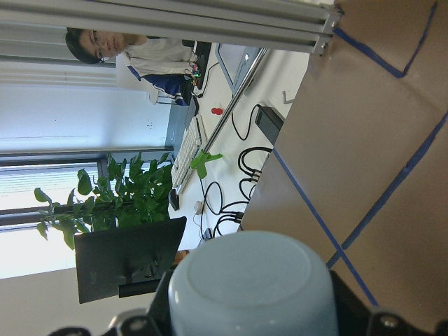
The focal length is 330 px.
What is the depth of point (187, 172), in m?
1.342
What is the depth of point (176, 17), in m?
0.380
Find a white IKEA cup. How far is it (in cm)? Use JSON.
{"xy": [249, 283], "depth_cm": 11.0}
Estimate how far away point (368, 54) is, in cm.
42.5
